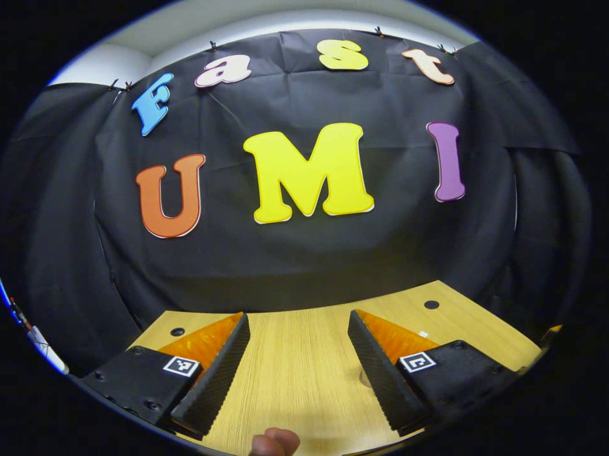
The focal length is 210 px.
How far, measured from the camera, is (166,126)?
456mm

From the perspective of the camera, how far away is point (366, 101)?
45.7cm

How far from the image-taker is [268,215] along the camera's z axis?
52.0 cm

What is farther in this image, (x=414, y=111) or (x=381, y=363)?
(x=414, y=111)

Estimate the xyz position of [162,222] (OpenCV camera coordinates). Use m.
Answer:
(-0.437, -0.022, 0.513)

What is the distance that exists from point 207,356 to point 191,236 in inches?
21.21

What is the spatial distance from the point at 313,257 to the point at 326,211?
150mm

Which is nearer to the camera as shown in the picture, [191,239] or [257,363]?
[257,363]

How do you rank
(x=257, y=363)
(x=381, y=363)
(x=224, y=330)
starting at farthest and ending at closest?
(x=257, y=363), (x=224, y=330), (x=381, y=363)

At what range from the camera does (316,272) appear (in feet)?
1.859

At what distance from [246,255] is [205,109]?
0.525 meters

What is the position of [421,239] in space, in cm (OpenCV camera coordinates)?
(36.3, 3.9, 55.4)

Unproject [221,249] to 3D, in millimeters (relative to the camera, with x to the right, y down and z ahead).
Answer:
(-238, 70, 542)

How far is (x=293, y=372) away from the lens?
0.343 meters

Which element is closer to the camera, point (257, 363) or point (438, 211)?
point (257, 363)

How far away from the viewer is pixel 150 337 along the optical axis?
40.9 centimetres

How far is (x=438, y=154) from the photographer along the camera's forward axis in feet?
1.572

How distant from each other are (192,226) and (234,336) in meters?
0.521

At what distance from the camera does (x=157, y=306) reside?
59.9 cm

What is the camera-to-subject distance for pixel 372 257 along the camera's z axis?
55.7cm

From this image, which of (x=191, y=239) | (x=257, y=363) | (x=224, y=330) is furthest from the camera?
(x=191, y=239)

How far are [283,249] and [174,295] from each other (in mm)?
425

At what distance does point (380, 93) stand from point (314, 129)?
0.889 feet
